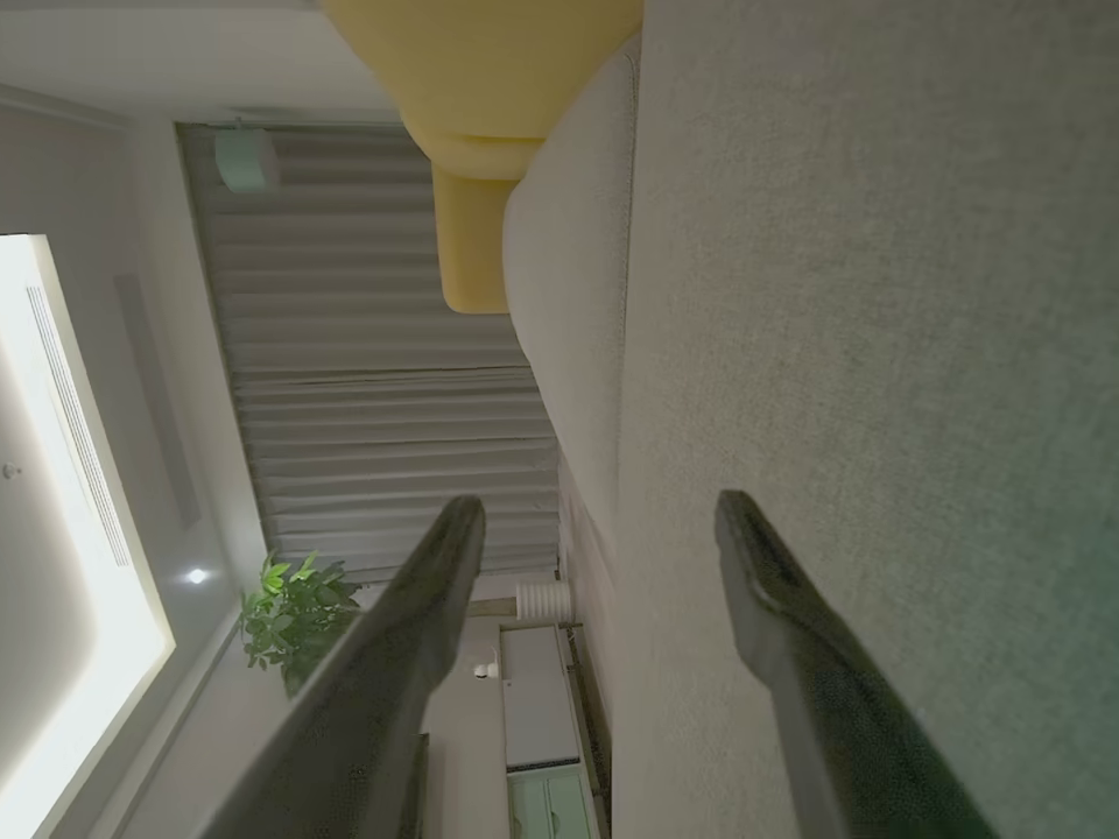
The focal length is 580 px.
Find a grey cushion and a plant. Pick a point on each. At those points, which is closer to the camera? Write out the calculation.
Grey cushion: pixel (572, 196), depth ~ 64.8 cm
Plant: pixel (297, 615), depth ~ 316.2 cm
Depths: 64.8 < 316.2
Closer: grey cushion
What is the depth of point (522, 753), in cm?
248.8
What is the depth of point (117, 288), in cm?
289.4
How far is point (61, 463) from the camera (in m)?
2.617
